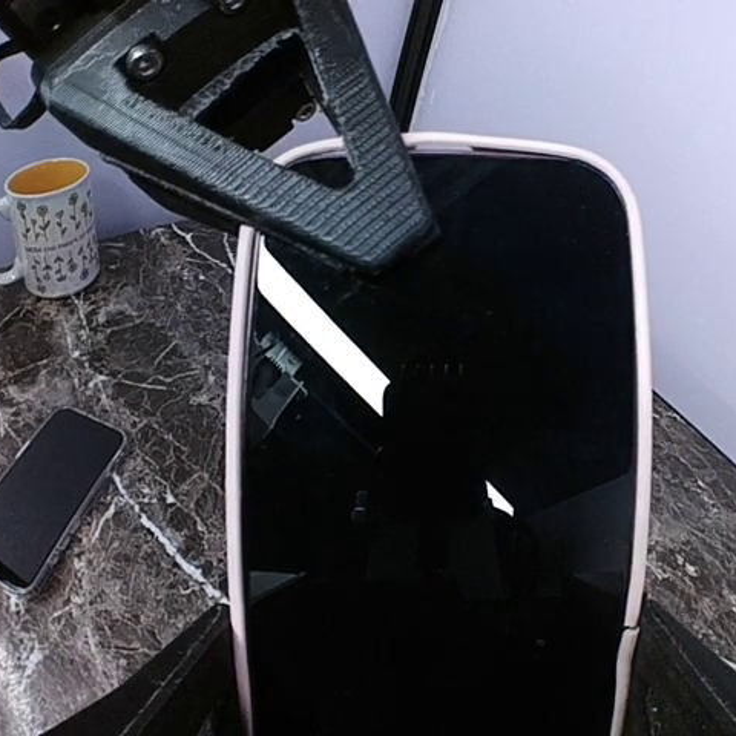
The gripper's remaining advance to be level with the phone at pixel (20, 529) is 129 mm.
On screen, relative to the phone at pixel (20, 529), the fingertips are lower.
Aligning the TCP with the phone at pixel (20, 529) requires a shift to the left.
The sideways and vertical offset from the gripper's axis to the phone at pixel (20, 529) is 273 mm left and 123 mm down.
